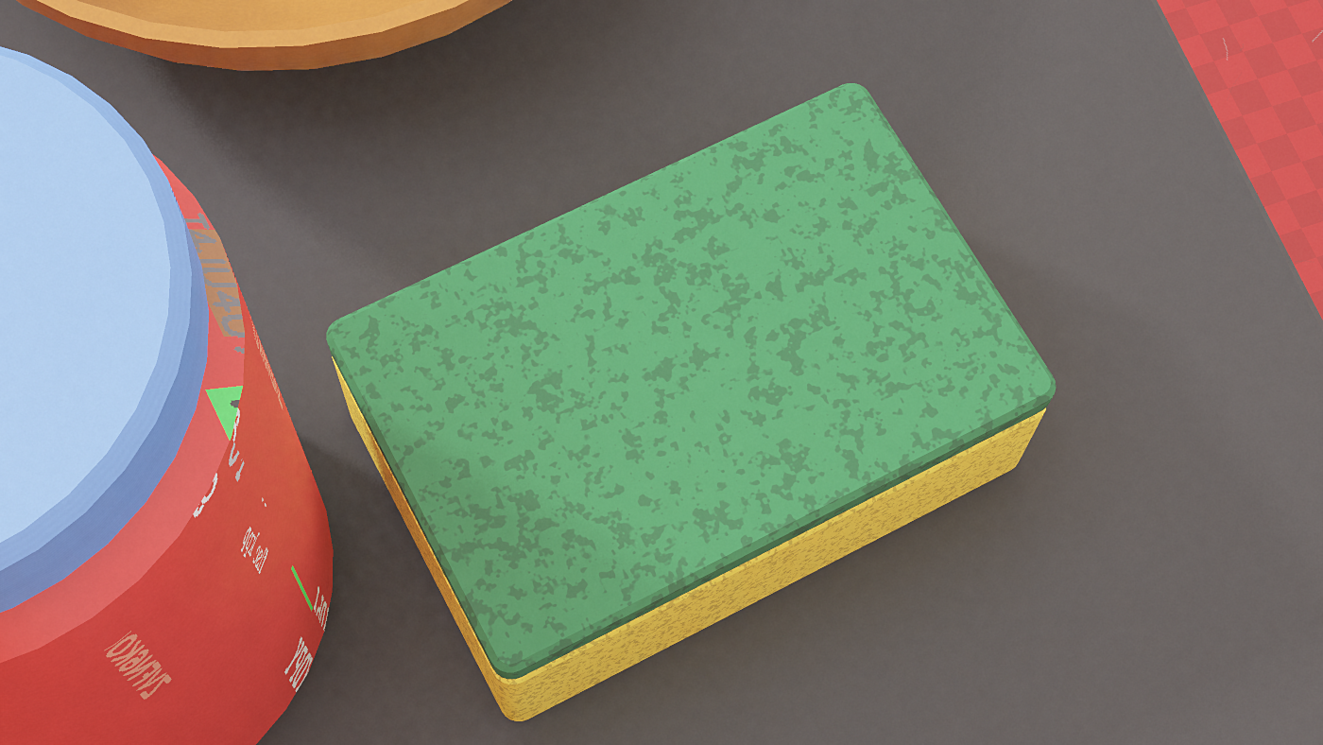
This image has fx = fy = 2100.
[request] Estimate depth: the spot at (541,276). Reply in plain English.
[reply] The estimated depth of the spot at (541,276) from the camera is 323 mm.
[request] Roughly how far is the spot at (1010,190) from the sponge located at (687,395) in the actual scene? Reply in plain English.
[reply] Taking depth into account, the spot at (1010,190) and the sponge located at (687,395) are 85 mm apart.
[request] Tell me the distance between the camera and the spot at (1010,190). Reply in plain English.
[reply] In this image, the depth of the spot at (1010,190) is roughly 369 mm.
[request] Need to know the nearer one: the spot at (1282,210) or the sponge located at (687,395). Reply in plain English.
[reply] Looking at the spot at (1282,210) and the sponge located at (687,395), what sits nearer the lens is the sponge located at (687,395).
[request] Compute the depth of the spot at (419,391) in camera coordinates. Reply in plain English.
[reply] The camera depth at the spot at (419,391) is 315 mm.
[request] How far does the camera sit from the spot at (882,644)? Reply in plain English.
[reply] The camera depth at the spot at (882,644) is 337 mm.
